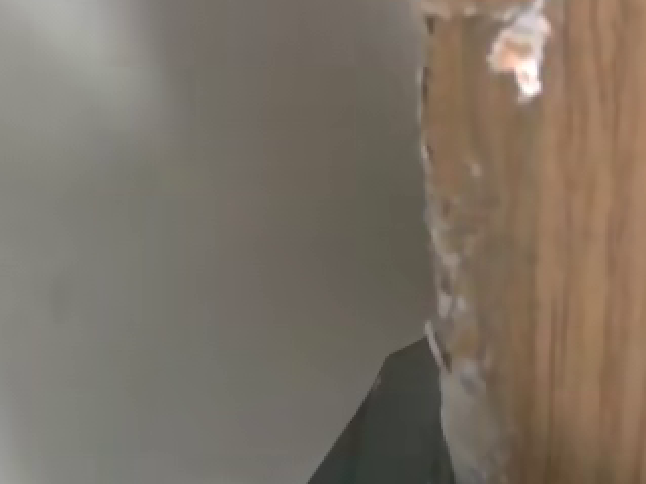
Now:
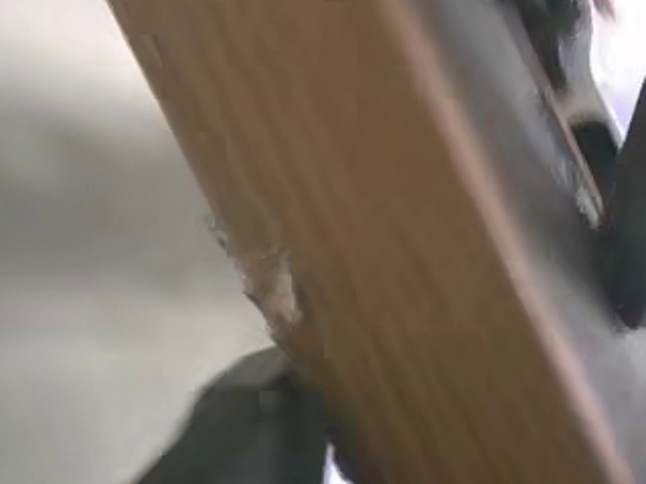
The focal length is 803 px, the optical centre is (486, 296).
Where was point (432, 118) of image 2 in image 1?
moved
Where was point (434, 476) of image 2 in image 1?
moved
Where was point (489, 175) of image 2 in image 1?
moved
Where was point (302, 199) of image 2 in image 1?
moved
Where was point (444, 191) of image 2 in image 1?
moved
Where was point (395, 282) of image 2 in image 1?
moved
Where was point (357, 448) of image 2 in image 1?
on the gripper
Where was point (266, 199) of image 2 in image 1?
moved
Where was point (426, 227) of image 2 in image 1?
moved
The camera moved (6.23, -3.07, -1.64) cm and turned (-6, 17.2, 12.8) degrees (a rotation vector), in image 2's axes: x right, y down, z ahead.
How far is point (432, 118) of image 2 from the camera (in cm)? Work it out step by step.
In image 1: it moved, so can't triangulate
Depth by eye ≈ 6.7 cm
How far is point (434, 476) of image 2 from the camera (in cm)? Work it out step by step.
In image 1: it moved, so can't triangulate
Depth by eye ≈ 7.2 cm
